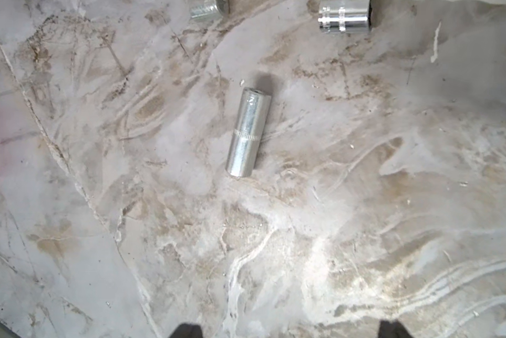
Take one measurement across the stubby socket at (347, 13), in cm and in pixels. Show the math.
Physical span ~ 2.7 cm
Opposite edges: (317, 15), (371, 13)
Span in the image = sqrt((371 - 317)**2 + (15 - 13)**2) = 54 px
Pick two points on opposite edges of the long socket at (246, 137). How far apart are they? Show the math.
Physical span ~ 5.0 cm
Opposite edges: (238, 177), (258, 89)
Span in the image = sqrt((258 - 238)**2 + (177 - 89)**2) = 90 px
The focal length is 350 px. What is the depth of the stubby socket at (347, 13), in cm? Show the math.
Distance = focal length * physical span / span in the image = 350 * 2.7 / 54 = 17.5 cm
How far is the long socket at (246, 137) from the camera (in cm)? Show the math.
Distance = focal length * physical span / span in the image = 350 * 5.0 / 90 = 19.4 cm
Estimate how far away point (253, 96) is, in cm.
20.0
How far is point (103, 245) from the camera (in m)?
0.277
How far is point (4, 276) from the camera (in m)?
0.329
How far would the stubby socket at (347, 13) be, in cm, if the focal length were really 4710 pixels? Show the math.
Distance = focal length * physical span / span in the image = 4710 * 2.7 / 54 = 235.5 cm
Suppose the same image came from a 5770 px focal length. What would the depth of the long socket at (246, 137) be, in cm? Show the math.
Distance = focal length * physical span / span in the image = 5770 * 5.0 / 90 = 320.6 cm
